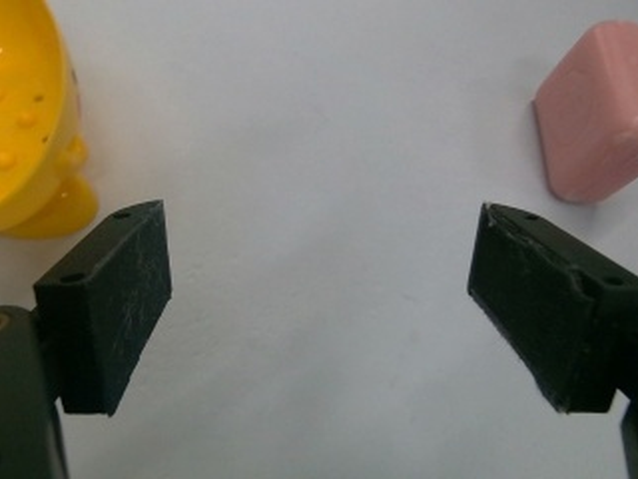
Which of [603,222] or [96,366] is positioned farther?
[603,222]

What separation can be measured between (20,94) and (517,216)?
19.3cm

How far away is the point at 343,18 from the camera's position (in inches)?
10.49

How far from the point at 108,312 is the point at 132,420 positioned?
8.7 centimetres

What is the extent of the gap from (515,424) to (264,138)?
0.162 metres

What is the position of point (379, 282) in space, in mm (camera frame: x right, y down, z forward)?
(25, 18, 185)

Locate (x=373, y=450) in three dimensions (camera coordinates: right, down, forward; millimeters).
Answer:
(19, 74, 152)

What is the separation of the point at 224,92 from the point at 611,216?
8.12 inches

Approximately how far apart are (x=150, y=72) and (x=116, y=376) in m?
0.189

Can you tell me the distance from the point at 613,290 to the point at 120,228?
0.089 m

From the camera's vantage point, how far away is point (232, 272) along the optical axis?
17.5cm

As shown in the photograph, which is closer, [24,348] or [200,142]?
[24,348]

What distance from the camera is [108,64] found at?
0.218m

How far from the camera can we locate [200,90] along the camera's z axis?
22.0 cm

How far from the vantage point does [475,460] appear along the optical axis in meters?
0.157

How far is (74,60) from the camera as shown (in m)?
0.215

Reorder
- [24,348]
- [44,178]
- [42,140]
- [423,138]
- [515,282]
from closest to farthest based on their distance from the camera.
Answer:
[24,348] < [515,282] < [44,178] < [42,140] < [423,138]

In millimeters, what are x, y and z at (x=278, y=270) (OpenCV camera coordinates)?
(-17, 13, 179)

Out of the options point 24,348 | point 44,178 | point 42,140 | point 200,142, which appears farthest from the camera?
point 200,142

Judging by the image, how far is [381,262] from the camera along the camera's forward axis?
0.622 ft

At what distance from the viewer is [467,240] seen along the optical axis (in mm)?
203

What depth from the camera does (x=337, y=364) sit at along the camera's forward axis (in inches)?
6.48

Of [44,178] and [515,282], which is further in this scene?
[44,178]
